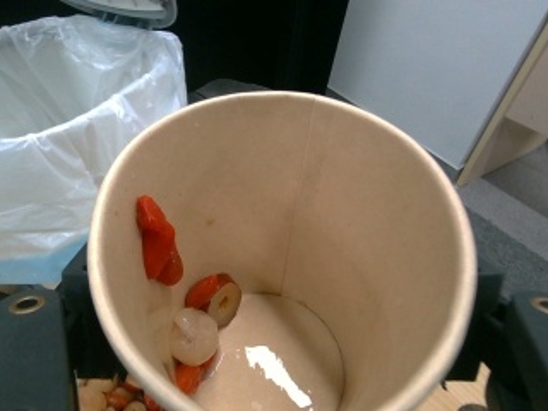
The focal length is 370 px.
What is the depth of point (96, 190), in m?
0.276
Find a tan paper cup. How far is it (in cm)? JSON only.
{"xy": [309, 201], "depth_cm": 12.5}
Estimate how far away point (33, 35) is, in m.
0.370
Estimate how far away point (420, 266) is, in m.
0.082
